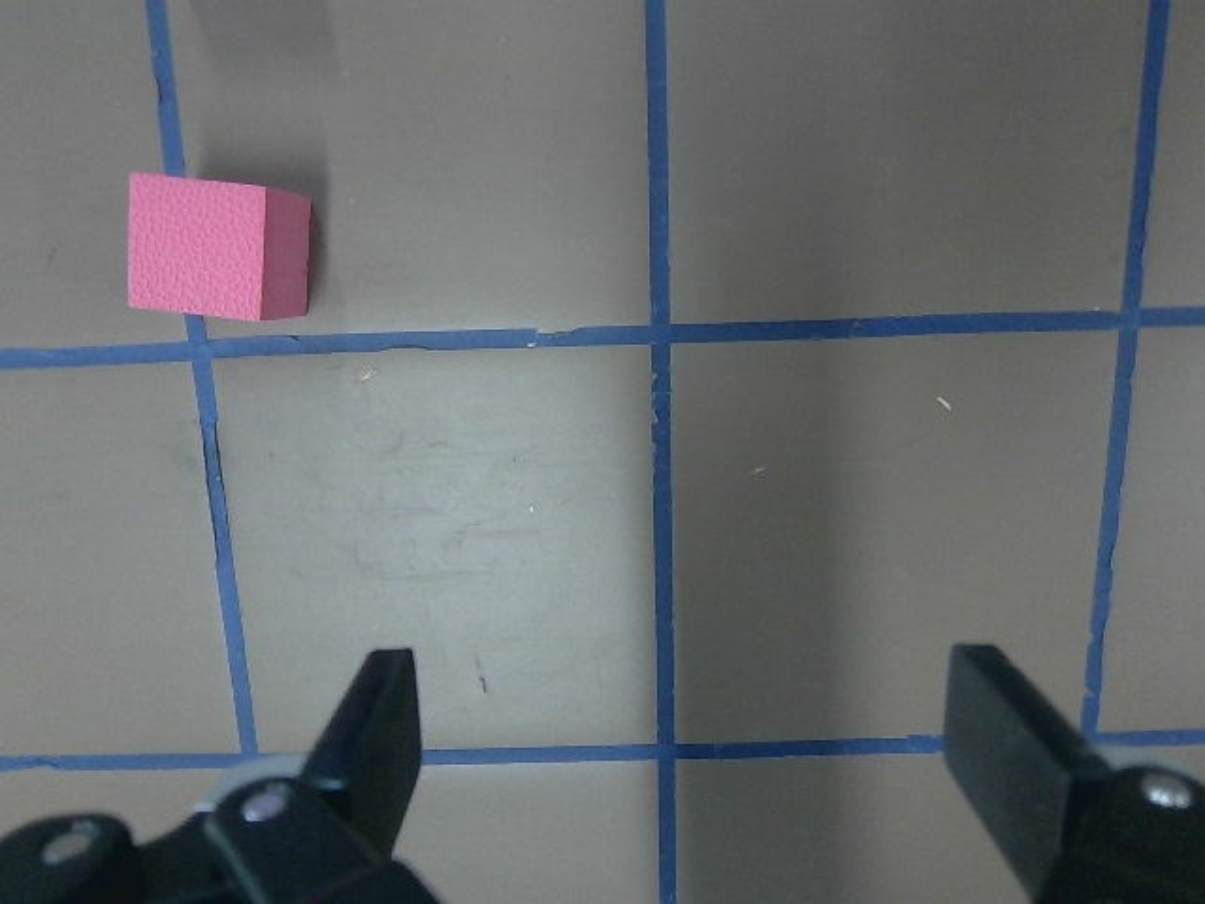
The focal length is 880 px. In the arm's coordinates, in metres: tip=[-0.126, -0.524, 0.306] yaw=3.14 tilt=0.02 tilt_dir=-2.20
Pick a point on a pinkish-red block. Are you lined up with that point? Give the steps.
Pinkish-red block: pixel (219, 249)
Where the gripper would land: (648, 409)
Error right in the picture ≈ -0.189 m
Error up in the picture ≈ 0.084 m
Picture right, in the arm's axes = (cos(yaw), sin(yaw)) = (cos(3.14), sin(3.14)) = (-1.000, 0.002)
Picture up, in the arm's axes = (-sin(yaw), cos(yaw)) = (-0.002, -1.000)
Move = error right × picture right + error up × picture up = -0.189 × (-1.000, 0.002) + 0.084 × (-0.002, -1.000) = (0.189, -0.084) m
New position = tip + move = (-0.126, -0.524) + (0.189, -0.084) = (0.063, -0.608) m
Length of the move = √(0.189² + (-0.084)²) = 0.207 m
Lined up (within 0.02 m)? 0.207 ≥ 0.02, so no
